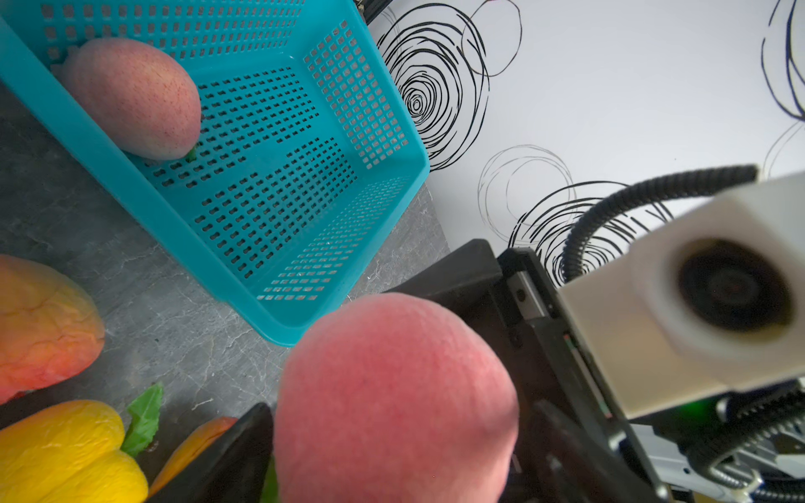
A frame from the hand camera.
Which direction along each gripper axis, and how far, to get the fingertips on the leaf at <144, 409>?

Left: 0.150 m / down: 0.062 m / forward: 0.046 m.

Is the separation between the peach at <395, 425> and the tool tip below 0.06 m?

Yes.

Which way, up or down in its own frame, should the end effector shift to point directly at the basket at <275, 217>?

Down.

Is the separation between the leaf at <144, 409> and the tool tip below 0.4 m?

Yes.

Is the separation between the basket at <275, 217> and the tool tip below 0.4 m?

Yes.

